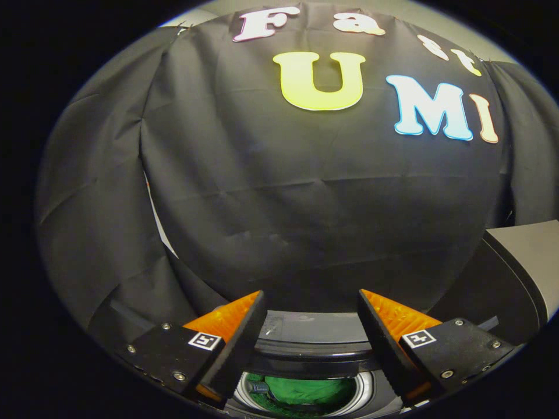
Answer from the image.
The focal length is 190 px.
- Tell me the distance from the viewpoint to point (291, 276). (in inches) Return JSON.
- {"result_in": 25.0}
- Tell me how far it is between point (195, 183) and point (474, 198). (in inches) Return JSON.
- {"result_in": 40.6}
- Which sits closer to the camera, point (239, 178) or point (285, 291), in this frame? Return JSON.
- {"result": "point (239, 178)"}
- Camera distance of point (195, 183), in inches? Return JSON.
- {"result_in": 20.6}
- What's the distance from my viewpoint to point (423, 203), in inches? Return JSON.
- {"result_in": 20.6}
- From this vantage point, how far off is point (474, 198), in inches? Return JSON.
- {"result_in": 18.2}
